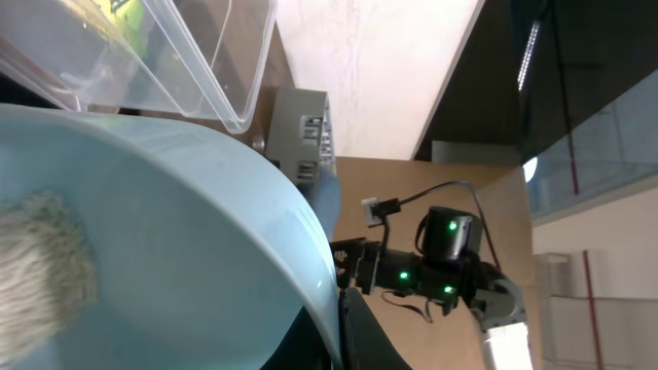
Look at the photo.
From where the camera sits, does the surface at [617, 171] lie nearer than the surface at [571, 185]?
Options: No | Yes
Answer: Yes
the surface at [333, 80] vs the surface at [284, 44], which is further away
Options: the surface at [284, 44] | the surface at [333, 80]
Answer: the surface at [333, 80]
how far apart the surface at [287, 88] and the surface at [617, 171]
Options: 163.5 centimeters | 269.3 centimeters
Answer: 163.5 centimeters
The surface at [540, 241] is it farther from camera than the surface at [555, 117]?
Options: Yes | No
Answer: Yes
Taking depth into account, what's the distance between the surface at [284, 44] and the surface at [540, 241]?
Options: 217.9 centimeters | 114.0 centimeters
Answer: 217.9 centimeters
